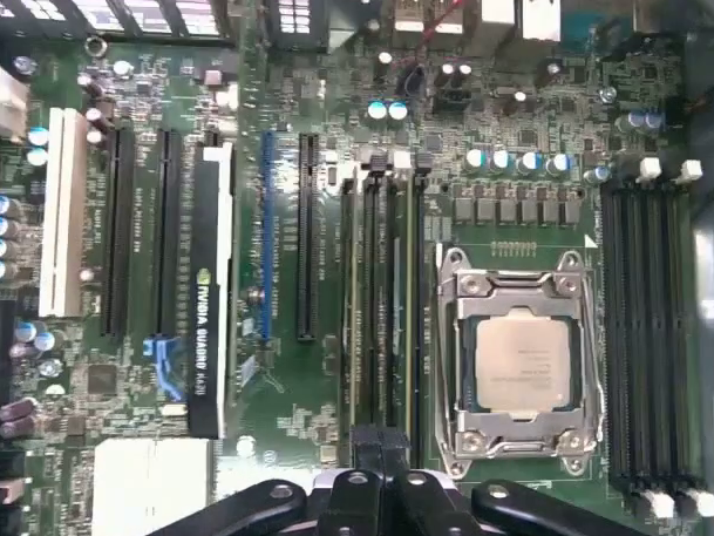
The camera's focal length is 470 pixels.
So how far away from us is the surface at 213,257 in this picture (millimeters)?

around 136mm

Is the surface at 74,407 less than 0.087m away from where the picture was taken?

no

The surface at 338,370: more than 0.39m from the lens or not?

no

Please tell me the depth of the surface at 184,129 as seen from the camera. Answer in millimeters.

around 207mm

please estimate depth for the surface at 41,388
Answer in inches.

around 7.6in

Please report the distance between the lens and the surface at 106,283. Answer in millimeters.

around 192mm

